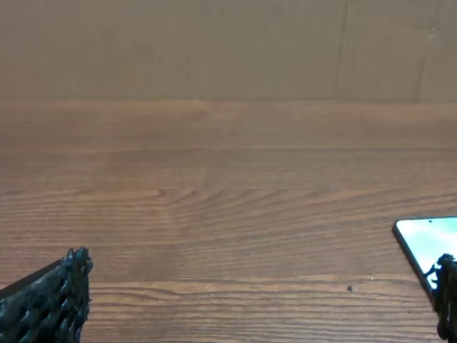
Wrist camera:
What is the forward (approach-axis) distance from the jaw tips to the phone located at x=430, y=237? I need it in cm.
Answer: Estimated 19.5 centimetres.
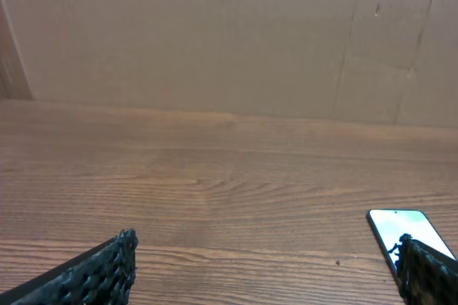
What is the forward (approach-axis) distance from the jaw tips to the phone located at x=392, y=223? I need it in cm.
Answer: Estimated 19.6 centimetres.
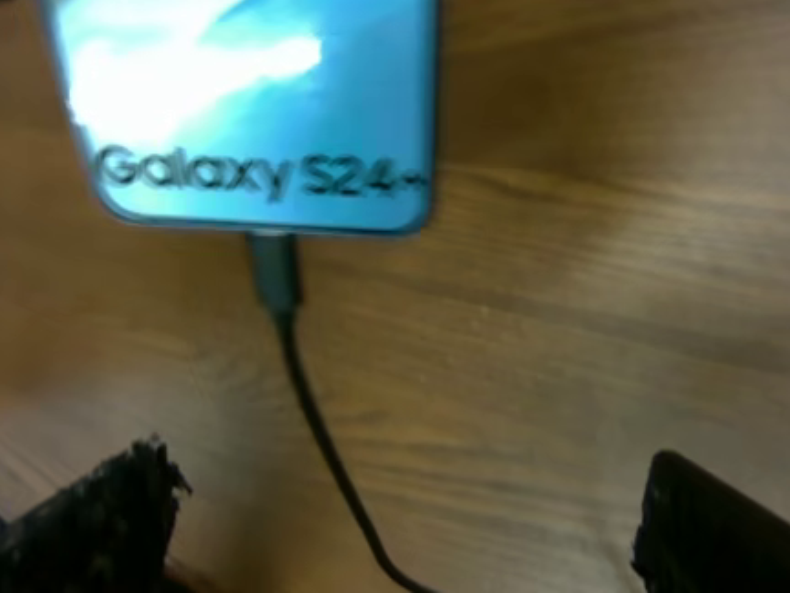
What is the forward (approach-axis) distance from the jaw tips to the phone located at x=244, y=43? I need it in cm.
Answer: Estimated 4.1 centimetres.
